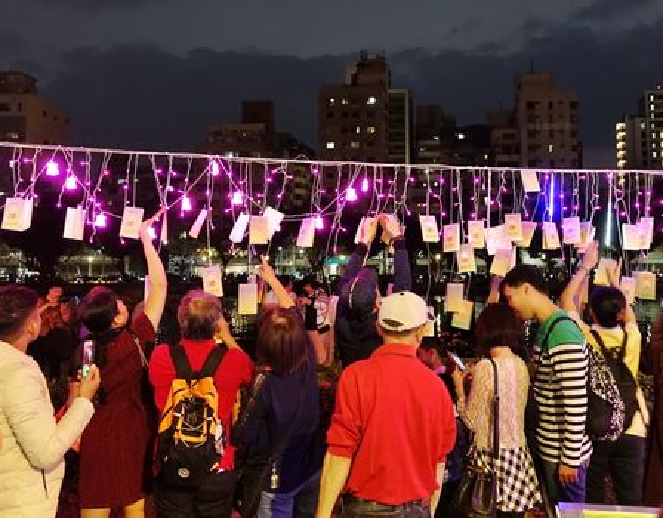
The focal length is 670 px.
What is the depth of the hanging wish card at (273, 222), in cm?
676.0
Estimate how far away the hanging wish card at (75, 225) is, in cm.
600.4
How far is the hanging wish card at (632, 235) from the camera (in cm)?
751.6
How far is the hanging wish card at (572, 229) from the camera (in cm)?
742.2
